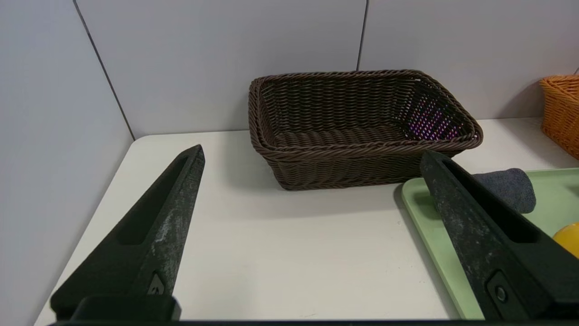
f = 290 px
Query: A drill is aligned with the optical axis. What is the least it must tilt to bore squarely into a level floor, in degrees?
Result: 49
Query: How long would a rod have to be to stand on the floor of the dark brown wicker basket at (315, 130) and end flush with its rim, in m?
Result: 0.091
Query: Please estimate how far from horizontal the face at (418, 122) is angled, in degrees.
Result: 75
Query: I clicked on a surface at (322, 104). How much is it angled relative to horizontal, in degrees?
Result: 81
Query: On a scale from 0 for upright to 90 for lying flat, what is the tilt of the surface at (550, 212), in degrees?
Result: 90
